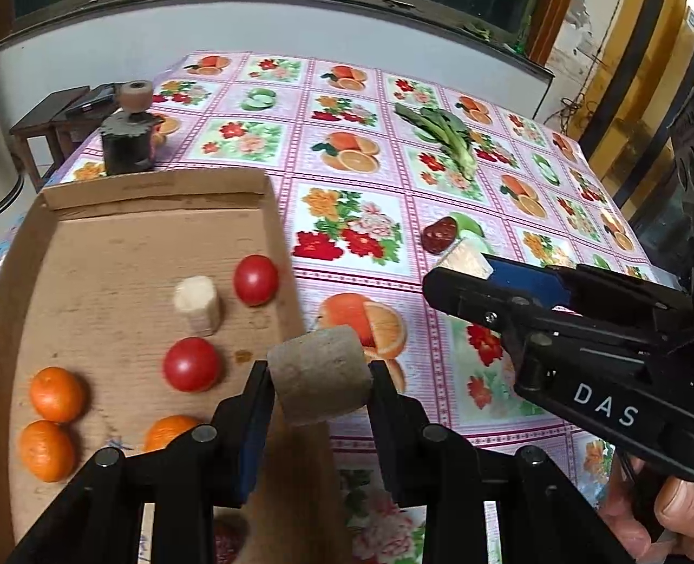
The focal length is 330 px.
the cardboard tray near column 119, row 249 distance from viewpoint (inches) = 8.3
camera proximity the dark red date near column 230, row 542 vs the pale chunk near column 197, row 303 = dark red date
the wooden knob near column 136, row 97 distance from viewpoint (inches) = 8.5
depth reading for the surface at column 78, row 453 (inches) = 4.8
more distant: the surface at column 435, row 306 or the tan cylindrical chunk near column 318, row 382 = surface at column 435, row 306
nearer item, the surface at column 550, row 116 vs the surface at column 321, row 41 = surface at column 321, row 41
